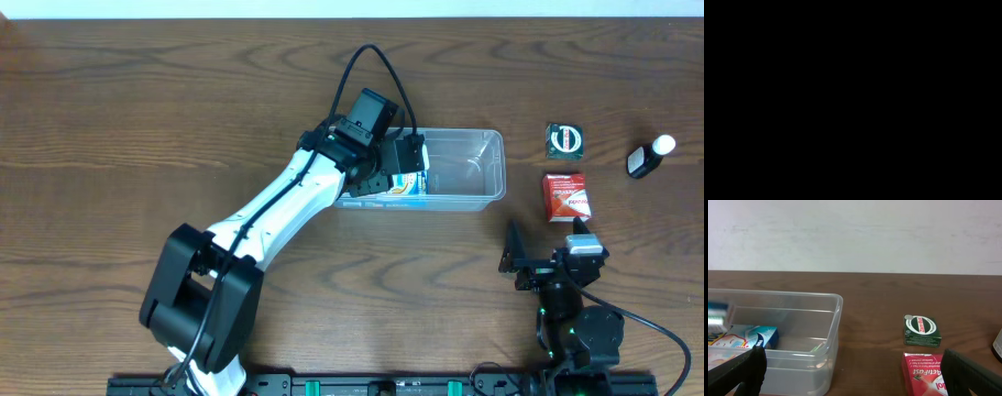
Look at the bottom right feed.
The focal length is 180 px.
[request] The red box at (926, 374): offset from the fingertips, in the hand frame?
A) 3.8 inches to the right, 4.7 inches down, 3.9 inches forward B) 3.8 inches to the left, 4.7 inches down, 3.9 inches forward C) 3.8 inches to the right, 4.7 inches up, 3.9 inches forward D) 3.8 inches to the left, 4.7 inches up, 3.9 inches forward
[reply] A
